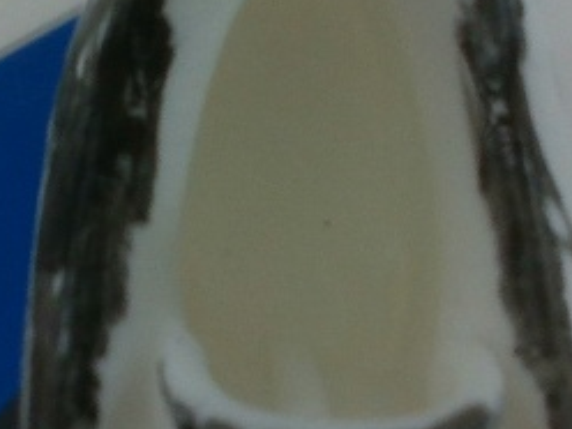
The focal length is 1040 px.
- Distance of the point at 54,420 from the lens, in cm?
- 11.0 cm.
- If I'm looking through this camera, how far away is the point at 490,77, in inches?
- 8.0 in.
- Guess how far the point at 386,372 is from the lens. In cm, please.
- 13.9 cm.
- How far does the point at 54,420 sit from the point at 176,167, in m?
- 0.079 m.
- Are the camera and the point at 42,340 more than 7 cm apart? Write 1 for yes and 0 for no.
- 1
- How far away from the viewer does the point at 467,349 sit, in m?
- 0.121 m.
